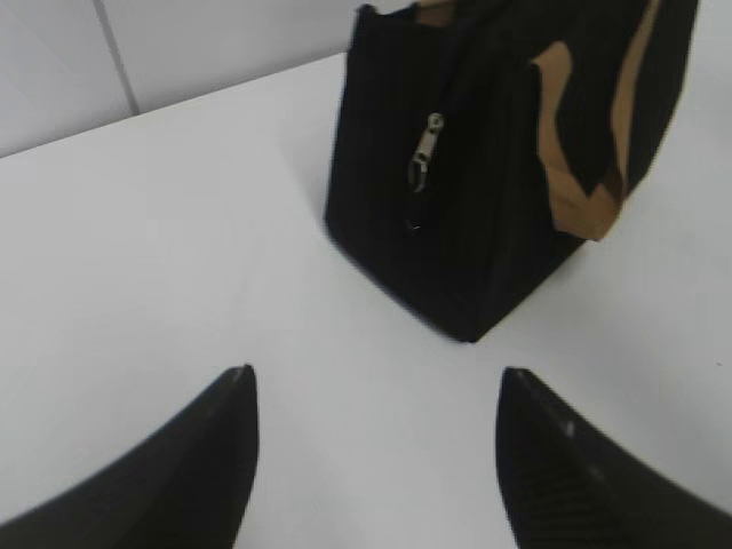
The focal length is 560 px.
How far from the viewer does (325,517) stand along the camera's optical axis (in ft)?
1.049

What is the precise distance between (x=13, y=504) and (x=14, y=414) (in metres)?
0.060

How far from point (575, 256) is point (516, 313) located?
0.069 m

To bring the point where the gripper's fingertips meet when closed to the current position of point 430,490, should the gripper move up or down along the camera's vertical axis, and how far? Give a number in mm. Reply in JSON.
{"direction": "down", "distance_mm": 101}

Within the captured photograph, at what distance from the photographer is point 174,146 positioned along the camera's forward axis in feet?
1.706

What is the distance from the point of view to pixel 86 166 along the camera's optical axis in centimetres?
50.8

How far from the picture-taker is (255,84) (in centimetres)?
57.2

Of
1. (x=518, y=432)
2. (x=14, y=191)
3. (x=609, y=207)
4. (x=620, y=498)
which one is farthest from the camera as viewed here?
(x=14, y=191)

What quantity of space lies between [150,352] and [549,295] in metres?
0.282

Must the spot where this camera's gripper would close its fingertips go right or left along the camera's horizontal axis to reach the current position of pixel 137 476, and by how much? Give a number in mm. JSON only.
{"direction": "left", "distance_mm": 34}

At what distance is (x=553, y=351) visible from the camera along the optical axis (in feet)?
1.222

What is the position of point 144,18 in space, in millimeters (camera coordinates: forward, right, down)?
(492, -195, -208)

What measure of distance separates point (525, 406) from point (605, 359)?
11.74 inches

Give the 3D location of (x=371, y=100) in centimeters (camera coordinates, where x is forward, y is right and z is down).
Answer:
(30.7, 0.1, -8.7)

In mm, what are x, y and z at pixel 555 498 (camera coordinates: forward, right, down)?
(87, 28, 37)

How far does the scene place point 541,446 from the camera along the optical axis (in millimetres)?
93

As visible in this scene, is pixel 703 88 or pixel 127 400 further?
pixel 703 88

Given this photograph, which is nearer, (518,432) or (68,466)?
(518,432)

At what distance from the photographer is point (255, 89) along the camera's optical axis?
56.6 cm

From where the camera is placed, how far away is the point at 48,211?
476 millimetres

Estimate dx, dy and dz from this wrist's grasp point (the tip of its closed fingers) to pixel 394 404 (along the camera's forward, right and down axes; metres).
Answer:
(0.238, 0.013, 0.060)

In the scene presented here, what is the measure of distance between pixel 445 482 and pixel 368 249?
0.513 feet

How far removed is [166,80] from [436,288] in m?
0.355

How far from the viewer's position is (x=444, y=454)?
33.7 cm

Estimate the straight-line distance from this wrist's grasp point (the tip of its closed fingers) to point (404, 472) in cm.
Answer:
23.2

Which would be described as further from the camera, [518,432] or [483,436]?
[483,436]

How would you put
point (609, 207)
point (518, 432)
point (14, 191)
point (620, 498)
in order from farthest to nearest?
point (14, 191) → point (609, 207) → point (518, 432) → point (620, 498)
